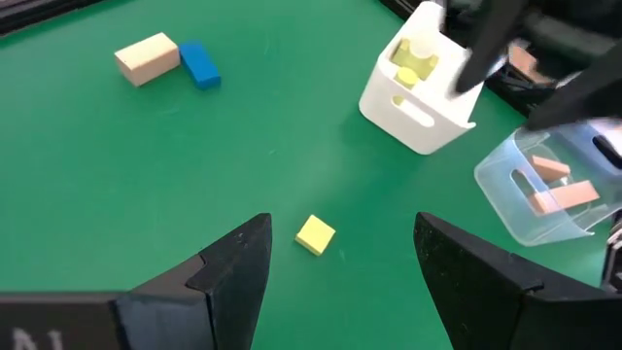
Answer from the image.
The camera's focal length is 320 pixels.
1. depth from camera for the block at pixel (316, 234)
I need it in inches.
I'd say 12.8in.
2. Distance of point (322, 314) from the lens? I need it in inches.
12.0in or so.
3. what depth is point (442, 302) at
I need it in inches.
3.5in from the camera.
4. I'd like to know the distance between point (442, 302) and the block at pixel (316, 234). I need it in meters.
0.240m
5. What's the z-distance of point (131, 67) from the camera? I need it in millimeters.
Point (131, 67) sits about 333mm away.
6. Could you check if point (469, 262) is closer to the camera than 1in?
no
